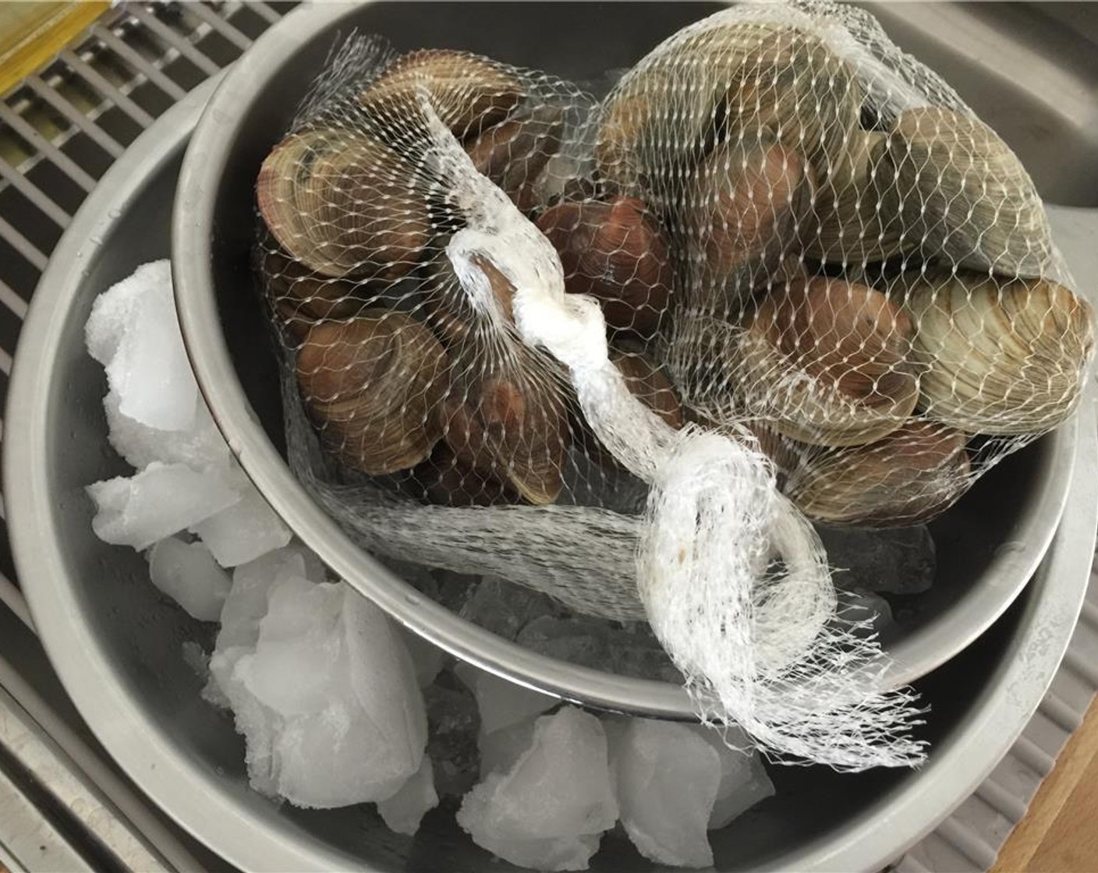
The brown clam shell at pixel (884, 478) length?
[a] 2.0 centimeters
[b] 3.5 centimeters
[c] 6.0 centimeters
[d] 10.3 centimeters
c
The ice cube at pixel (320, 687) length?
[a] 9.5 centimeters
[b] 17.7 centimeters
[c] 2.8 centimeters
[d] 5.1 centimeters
a
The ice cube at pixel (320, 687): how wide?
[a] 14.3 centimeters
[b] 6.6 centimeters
b
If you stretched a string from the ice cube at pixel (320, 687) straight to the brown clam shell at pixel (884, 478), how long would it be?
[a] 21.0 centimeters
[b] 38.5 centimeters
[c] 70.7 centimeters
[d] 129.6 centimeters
a
